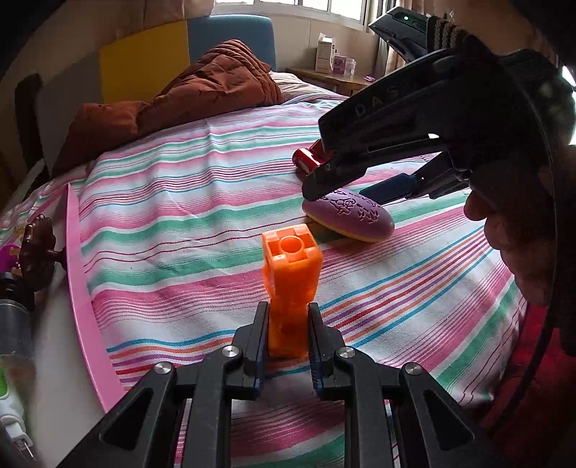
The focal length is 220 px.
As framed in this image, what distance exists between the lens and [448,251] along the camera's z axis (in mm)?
165

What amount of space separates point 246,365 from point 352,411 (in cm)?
4.1

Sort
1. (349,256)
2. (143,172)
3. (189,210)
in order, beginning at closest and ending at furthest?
(349,256) < (189,210) < (143,172)

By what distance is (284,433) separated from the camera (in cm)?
7.9

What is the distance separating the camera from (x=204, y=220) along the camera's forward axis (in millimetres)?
172

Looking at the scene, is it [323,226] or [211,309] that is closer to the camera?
[211,309]

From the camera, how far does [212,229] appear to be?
165mm

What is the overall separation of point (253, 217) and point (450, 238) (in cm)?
19.2

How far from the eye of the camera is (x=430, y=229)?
0.599 ft

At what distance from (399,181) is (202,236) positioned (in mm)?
159

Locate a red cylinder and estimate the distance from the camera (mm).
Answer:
(306, 158), 209 mm

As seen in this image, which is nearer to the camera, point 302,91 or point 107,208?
point 107,208

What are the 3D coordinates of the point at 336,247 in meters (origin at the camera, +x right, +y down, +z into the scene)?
(0.037, -0.004, 0.161)

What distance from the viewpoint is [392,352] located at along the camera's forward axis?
109 millimetres

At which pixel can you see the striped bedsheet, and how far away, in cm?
(187, 202), 18.6 cm

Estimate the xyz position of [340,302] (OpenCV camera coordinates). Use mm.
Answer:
(33, 31, 131)

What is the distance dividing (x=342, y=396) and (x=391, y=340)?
0.065 meters

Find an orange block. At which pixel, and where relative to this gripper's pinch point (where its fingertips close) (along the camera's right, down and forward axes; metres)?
(291,284), offset (0.002, -0.022, -0.042)

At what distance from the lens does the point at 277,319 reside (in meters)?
0.104

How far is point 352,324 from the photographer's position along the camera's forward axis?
4.77 inches
